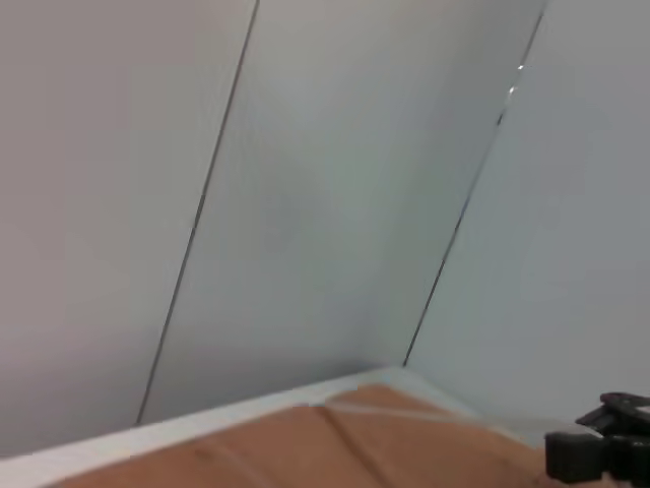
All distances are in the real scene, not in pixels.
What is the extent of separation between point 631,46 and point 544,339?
1.276 ft

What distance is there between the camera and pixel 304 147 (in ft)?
2.313

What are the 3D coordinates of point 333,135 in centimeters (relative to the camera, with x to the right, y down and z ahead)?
(1.8, -13.0, 72.5)

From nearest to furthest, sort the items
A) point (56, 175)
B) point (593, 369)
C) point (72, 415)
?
point (56, 175) < point (72, 415) < point (593, 369)

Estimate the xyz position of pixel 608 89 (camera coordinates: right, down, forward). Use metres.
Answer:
(0.368, -0.199, 0.792)

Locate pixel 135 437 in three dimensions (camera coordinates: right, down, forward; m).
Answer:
(-0.157, 0.164, 0.535)

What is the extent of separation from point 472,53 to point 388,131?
15.8 cm

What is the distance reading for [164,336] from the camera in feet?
2.262

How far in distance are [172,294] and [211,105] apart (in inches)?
8.17

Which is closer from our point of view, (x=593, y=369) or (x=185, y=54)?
(x=185, y=54)

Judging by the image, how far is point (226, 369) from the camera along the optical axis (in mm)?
767

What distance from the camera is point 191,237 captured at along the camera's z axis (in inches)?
25.96

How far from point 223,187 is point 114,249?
13.1cm

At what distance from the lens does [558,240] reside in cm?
83.2

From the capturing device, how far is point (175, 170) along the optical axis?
0.614 meters

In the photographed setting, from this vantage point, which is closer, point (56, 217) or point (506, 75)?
point (56, 217)

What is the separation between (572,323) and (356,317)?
0.284 metres

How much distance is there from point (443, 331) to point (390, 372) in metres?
0.101

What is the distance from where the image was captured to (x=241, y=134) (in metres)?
0.650

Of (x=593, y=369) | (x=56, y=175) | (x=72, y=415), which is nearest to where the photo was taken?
(x=56, y=175)

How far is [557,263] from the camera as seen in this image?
0.833m

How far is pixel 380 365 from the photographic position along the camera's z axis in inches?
37.34

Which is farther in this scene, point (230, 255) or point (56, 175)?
point (230, 255)
